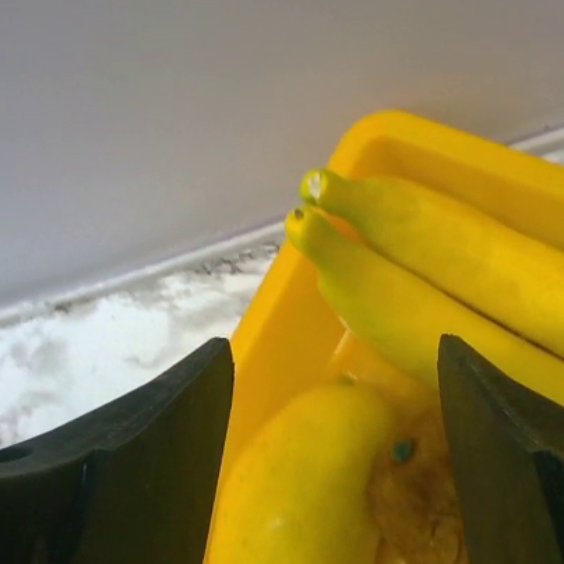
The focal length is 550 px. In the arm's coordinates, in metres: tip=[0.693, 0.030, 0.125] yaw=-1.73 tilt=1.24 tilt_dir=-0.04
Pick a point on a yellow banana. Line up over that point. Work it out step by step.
Yellow banana: at (549, 296)
Going straight down, the gripper lands at: (415, 394)
Error right in the picture ~ 0.058 m
Error up in the picture ~ 0.025 m
Picture right, in the arm's axes = (cos(yaw), sin(yaw)) = (cos(-1.73), sin(-1.73)) = (-0.159, -0.987)
Picture up, in the arm's axes = (-sin(yaw), cos(yaw)) = (0.987, -0.159)
Move = error right * picture right + error up * picture up = 0.058 * (-0.159, -0.987) + 0.025 * (0.987, -0.159) = (0.015, -0.061) m
Goal = tip + move = (0.693, 0.030) + (0.015, -0.061) = (0.708, -0.031) m
Length of the move = sqrt(0.015**2 + (-0.061)**2) = 0.063 m
Lined up already (within 0.02 m)? 0.063 >= 0.02, so no
